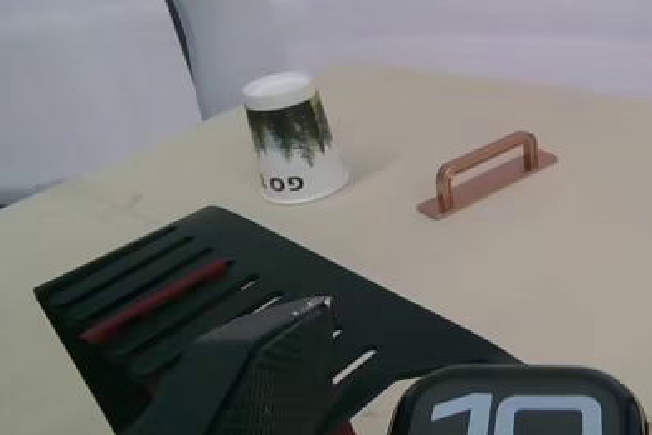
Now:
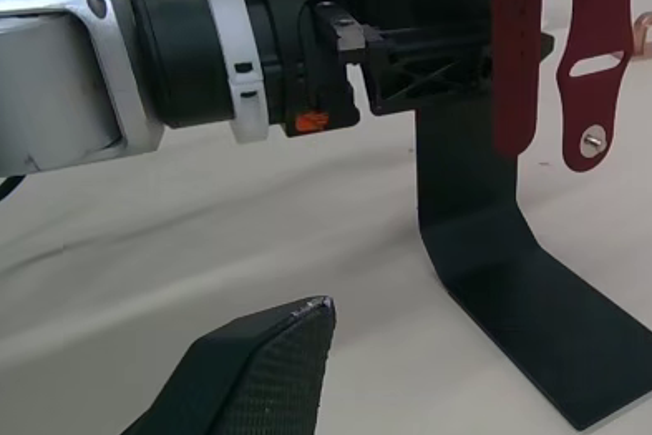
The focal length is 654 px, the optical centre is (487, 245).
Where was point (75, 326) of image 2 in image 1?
out of view
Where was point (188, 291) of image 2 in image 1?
out of view
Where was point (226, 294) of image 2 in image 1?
out of view
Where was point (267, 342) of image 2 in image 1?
on the gripper
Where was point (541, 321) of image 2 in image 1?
out of view
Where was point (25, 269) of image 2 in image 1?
out of view
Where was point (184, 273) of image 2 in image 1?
out of view
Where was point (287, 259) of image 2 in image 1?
out of view
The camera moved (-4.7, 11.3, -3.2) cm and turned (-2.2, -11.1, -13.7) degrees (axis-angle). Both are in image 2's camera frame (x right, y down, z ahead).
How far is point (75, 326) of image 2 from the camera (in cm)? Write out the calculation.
Match in image 1: out of view, so can't triangulate
Depth ≈ 26.0 cm
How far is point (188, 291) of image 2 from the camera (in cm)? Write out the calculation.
Match in image 1: out of view, so can't triangulate
Depth ≈ 27.9 cm
